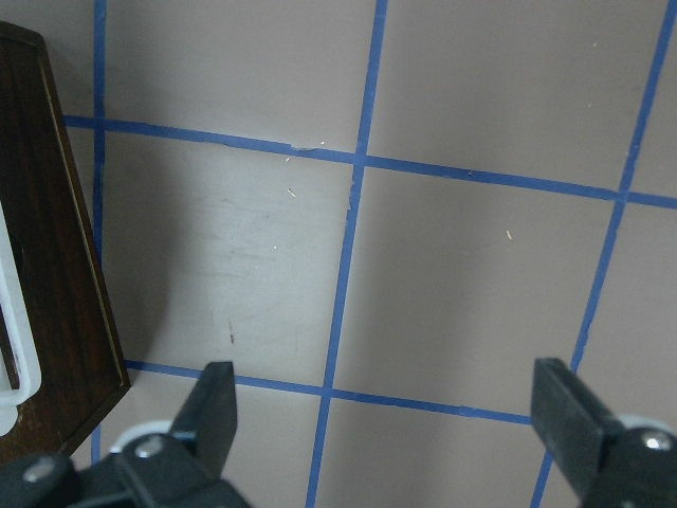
The left/right gap between the gripper fingers and the white handle measures 22.7 cm left.
